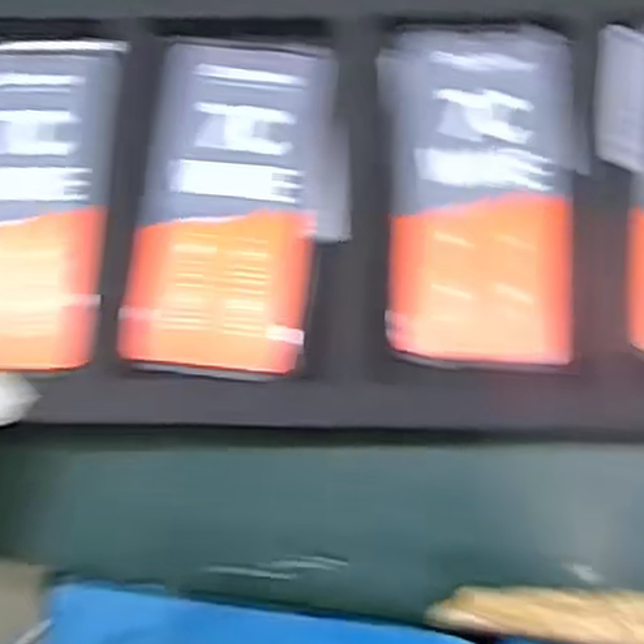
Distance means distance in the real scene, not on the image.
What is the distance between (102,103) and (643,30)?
0.902 feet

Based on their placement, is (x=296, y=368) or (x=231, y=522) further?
(x=231, y=522)

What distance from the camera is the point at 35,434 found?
47.1cm

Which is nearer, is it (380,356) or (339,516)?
(380,356)

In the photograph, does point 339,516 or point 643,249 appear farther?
point 339,516

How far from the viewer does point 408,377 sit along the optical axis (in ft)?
1.423

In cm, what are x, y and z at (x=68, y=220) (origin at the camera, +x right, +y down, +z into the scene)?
(-12.4, -5.0, 46.6)

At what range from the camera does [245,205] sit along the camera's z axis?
17.90 inches

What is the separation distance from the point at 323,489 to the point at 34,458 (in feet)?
0.468

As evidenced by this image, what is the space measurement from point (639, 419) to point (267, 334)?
179 mm

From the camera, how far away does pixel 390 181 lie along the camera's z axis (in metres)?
0.441

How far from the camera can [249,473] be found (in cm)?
49.2

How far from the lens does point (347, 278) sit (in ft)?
1.452

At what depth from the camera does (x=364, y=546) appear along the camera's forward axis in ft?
1.608

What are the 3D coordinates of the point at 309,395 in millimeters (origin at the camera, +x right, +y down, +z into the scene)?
(-5, 34, 443)

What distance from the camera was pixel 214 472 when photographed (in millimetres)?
491

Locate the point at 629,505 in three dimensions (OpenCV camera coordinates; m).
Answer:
(0.159, 0.094, 0.482)

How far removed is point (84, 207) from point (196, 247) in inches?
2.40

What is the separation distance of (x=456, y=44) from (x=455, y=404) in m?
0.176

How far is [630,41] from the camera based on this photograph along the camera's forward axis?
1.452 ft

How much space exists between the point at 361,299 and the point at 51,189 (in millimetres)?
165
